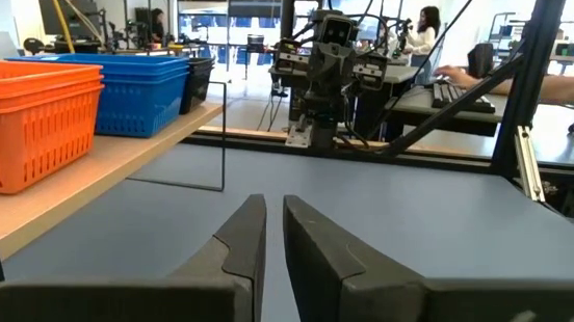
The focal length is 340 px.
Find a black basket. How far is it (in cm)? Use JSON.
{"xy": [201, 64], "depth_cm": 41.5}
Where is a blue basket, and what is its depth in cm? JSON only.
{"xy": [145, 79], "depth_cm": 30.3}
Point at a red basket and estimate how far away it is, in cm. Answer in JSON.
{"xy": [2, 114], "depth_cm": 18.5}
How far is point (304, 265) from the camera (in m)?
0.083
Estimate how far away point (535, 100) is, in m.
0.619
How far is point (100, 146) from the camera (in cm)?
29.7
